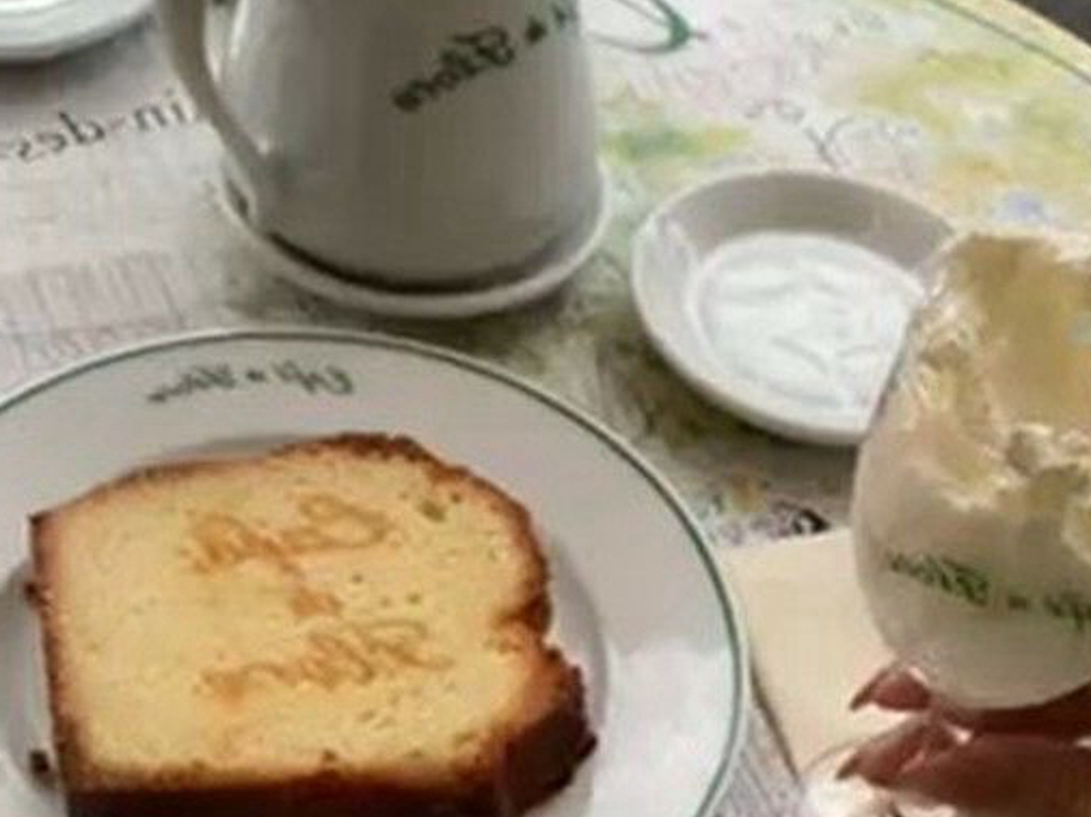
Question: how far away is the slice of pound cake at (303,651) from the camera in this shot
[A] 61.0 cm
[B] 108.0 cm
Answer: B

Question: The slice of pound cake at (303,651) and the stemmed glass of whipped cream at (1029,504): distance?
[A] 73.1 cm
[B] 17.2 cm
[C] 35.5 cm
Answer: B

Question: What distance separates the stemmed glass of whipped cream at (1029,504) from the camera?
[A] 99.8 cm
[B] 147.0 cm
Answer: A

